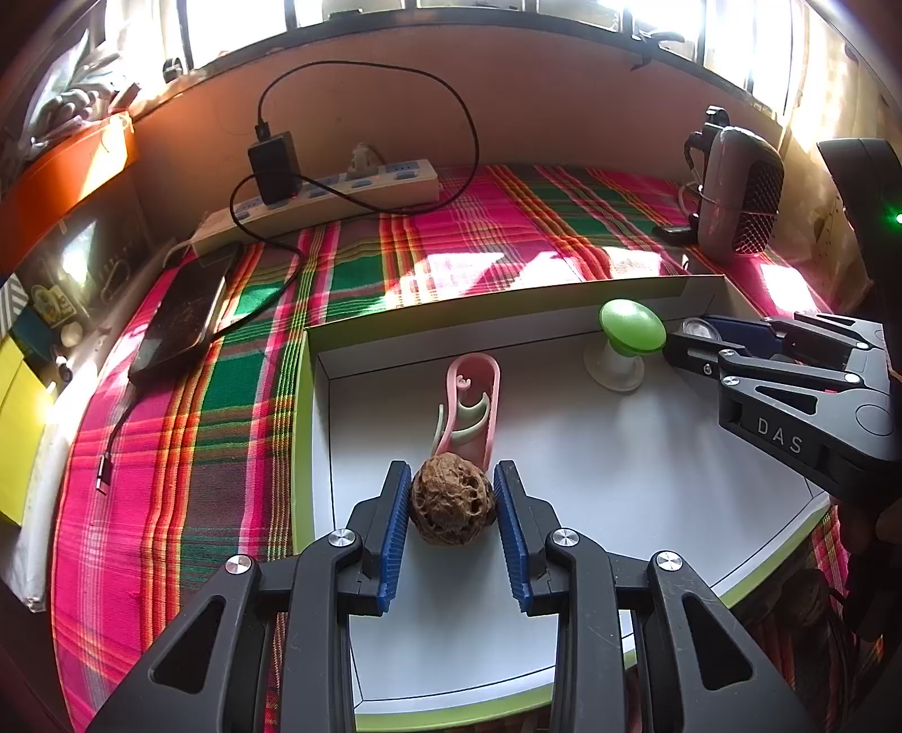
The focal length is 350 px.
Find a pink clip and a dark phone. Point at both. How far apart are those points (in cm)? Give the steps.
Pink clip: at (474, 375), depth ≈ 14.6 cm
Dark phone: at (180, 332), depth ≈ 18.0 cm
Difference across the image ≈ 19.5 cm
Depth difference = 18.0 - 14.6 = 3.4 cm
Total distance = √(difference across the image² + depth difference²) = √(19.5² + 3.4²) = 19.8 cm
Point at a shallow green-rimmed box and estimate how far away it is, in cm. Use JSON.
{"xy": [643, 472], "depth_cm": 12.9}
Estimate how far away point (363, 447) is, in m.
0.14
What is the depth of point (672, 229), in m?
0.26
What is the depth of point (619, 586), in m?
0.06
